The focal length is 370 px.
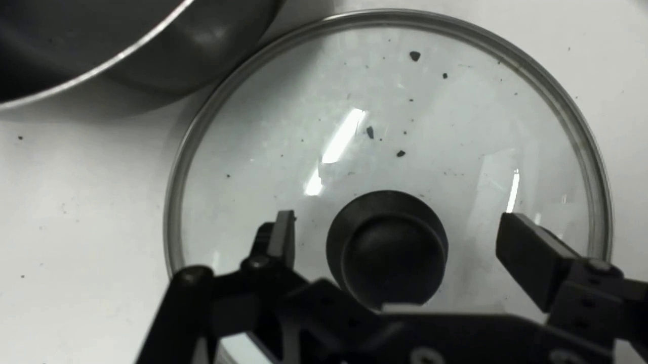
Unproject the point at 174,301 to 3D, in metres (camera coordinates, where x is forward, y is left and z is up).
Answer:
(0.097, 0.039, -0.031)

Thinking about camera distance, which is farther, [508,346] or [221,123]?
[221,123]

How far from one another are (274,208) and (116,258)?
0.354 ft

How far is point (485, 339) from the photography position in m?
0.088

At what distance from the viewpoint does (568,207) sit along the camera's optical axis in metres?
0.203

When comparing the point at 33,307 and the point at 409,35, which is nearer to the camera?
the point at 409,35

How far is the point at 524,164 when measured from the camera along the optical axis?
0.671 ft

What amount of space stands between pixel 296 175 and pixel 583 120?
157mm

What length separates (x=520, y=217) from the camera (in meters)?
0.150

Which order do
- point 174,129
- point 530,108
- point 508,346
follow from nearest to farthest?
1. point 508,346
2. point 530,108
3. point 174,129

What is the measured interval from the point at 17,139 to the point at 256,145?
151 mm

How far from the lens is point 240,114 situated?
8.42 inches

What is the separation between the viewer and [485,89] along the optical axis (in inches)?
7.98

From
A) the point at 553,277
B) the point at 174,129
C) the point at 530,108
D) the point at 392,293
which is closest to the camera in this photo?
the point at 553,277

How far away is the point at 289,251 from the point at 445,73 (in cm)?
13.6

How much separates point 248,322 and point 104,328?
178mm

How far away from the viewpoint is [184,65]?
0.508 feet

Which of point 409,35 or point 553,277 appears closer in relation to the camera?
point 553,277

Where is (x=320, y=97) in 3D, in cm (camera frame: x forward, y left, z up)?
(20.9, 0.3, 4.9)

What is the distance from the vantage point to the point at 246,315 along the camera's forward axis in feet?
0.373

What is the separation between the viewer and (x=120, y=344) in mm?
239

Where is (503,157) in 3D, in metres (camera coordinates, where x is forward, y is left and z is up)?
(0.205, -0.099, 0.014)

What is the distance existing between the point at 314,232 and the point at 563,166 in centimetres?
14.2
